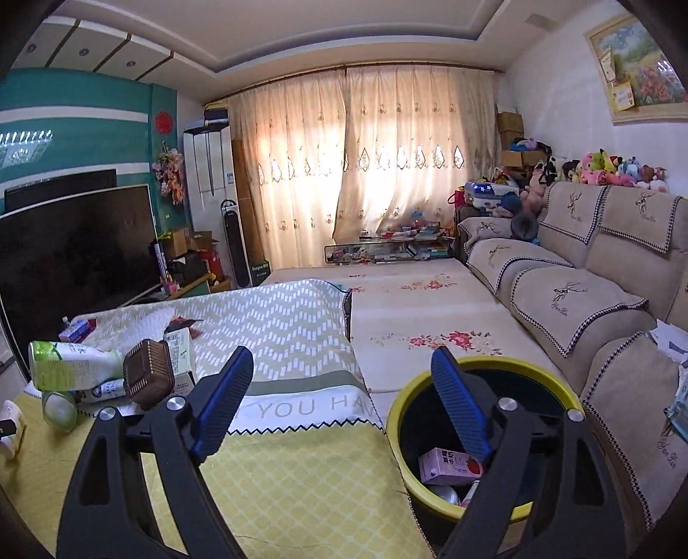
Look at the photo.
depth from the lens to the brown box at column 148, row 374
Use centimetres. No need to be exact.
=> 20 cm
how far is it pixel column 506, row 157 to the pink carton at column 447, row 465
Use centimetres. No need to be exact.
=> 270 cm
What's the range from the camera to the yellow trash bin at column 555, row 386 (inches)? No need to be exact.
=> 9 in
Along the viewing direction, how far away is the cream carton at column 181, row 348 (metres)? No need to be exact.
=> 0.27 m
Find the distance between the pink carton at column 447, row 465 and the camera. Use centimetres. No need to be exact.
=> 29 cm
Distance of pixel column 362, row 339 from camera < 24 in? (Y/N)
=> N
